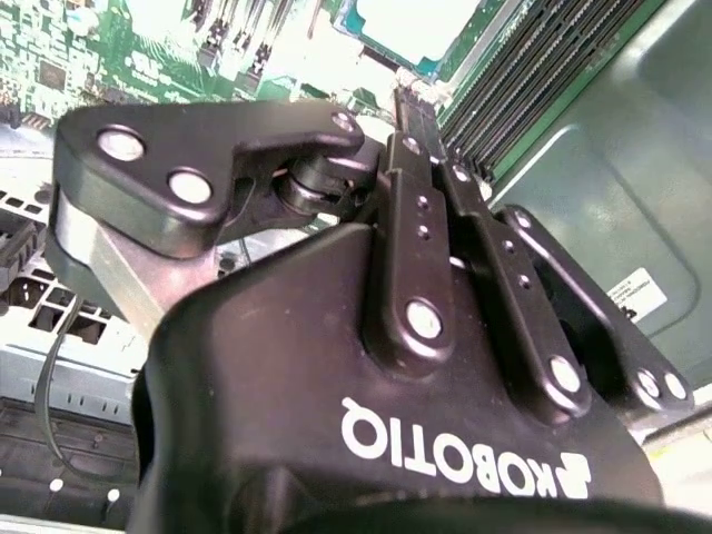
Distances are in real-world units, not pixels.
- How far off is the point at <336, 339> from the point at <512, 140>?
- 7.7 in
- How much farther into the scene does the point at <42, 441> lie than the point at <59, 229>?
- 7.0 in
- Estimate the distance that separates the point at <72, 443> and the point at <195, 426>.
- 10.8 in
